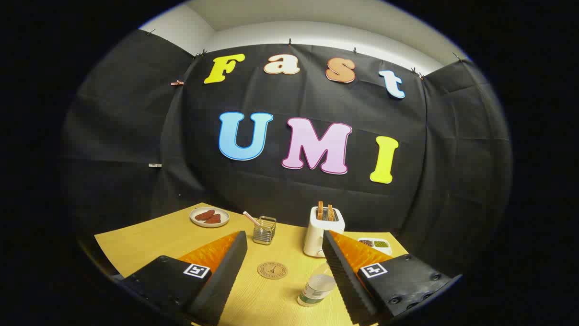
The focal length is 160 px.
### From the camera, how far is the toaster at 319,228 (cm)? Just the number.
44.8

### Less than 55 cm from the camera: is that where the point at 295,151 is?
No

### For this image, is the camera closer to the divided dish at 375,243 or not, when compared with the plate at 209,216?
Yes

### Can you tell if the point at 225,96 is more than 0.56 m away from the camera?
Yes

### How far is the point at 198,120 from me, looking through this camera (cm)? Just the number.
90.4

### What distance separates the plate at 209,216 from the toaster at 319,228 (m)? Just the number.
0.518

